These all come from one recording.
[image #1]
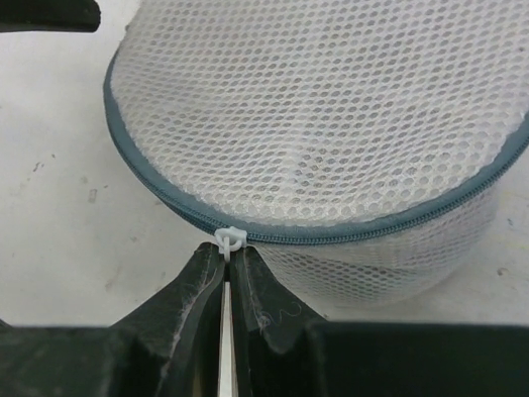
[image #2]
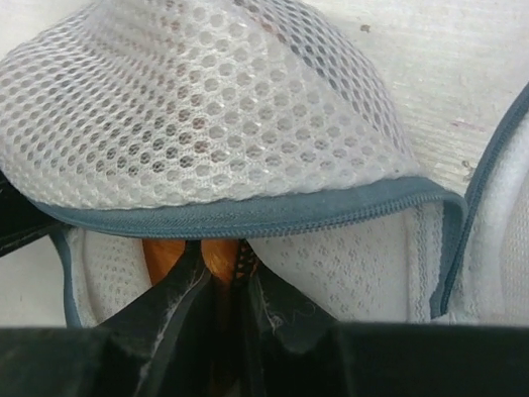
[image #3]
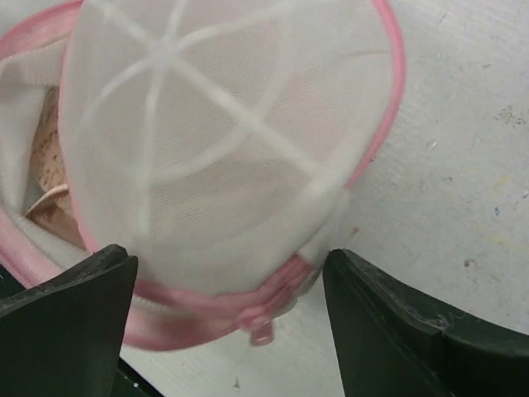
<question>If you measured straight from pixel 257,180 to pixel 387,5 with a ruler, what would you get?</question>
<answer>about 6.4in</answer>
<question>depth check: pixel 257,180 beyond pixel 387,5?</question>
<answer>no</answer>
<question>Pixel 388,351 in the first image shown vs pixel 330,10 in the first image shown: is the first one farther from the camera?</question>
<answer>no</answer>
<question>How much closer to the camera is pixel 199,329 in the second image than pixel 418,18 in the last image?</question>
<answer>6.1in</answer>
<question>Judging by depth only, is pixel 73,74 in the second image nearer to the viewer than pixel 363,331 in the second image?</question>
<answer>no</answer>
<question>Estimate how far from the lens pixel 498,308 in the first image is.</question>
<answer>about 9.9in</answer>
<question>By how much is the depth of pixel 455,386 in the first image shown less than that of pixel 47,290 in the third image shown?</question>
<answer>2.5in</answer>
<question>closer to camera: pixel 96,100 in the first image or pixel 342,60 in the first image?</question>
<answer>pixel 342,60 in the first image</answer>
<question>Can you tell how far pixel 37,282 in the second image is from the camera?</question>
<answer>about 9.3in</answer>
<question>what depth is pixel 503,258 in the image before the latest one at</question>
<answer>about 6.1in</answer>
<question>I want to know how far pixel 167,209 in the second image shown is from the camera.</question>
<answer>about 3.8in</answer>
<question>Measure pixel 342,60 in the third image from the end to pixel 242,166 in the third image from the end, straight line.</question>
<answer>about 2.1in</answer>
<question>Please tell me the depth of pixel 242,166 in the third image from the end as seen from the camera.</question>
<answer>about 5.9in</answer>
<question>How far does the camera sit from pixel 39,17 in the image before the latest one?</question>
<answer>about 10.0in</answer>
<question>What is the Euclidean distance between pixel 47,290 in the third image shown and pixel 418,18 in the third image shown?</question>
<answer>about 9.4in</answer>
